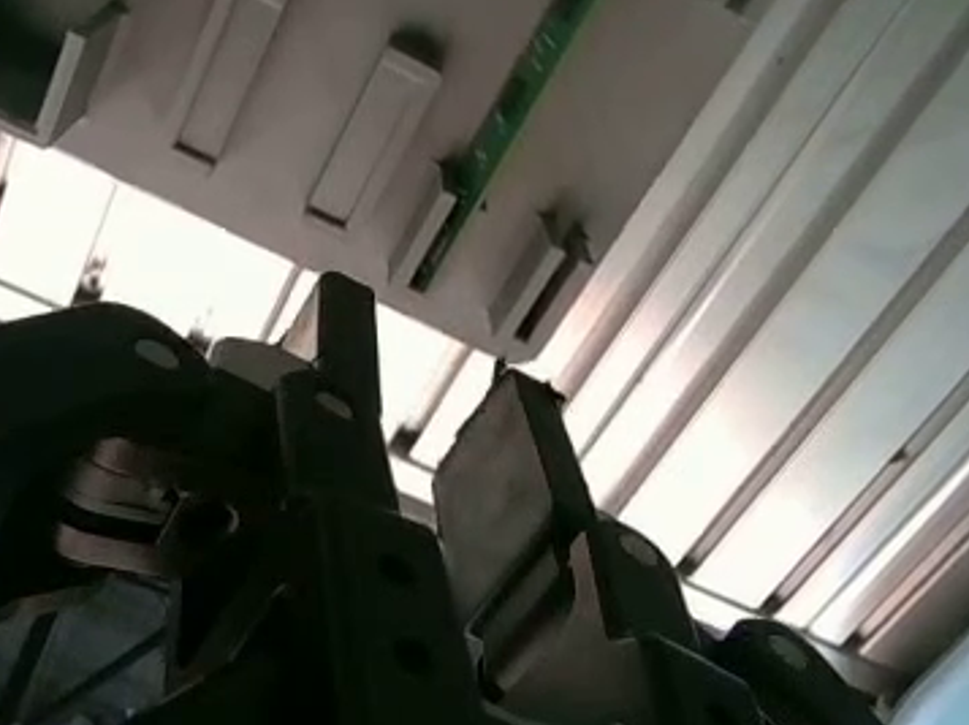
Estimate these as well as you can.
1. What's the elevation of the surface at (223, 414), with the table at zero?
approximately 22.1 centimeters
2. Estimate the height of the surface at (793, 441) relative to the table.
approximately 0.0 centimeters
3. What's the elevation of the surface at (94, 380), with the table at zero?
approximately 22.9 centimeters
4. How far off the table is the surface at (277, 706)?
approximately 26.0 centimeters
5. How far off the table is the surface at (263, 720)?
approximately 26.1 centimeters
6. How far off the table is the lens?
approximately 31.9 centimeters
